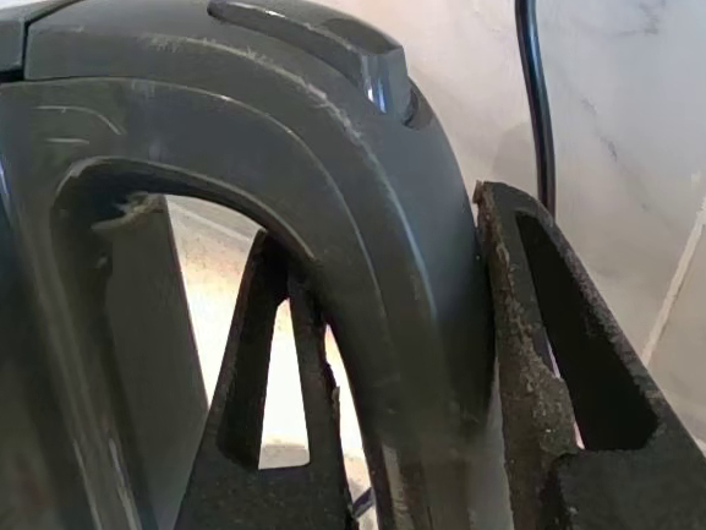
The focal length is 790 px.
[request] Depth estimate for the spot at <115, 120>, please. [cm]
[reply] 11.7 centimeters, roughly.
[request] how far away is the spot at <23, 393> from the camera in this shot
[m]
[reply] The depth is 0.133 meters.
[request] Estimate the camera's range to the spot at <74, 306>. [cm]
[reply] Maybe 13.2 centimeters.
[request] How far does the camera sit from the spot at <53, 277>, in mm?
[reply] Maybe 129 millimeters.
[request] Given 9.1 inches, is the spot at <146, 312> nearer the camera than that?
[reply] Yes.
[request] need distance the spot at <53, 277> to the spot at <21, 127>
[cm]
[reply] Best guess: 2.4 centimeters.
